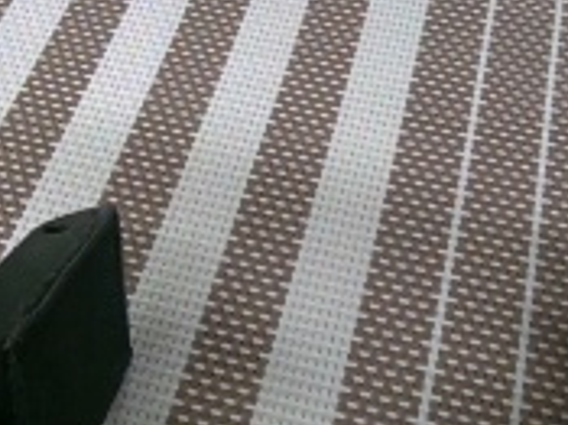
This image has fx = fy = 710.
1. Tell me the distance from the viewpoint to the spot at (469,111). Give it in mm.
127
2. How far away from the viewer does the mat at (391,137) sit? Give it in mm.
124
3. Is the spot at (206,371) more than 79 mm from where the picture was taken?
yes
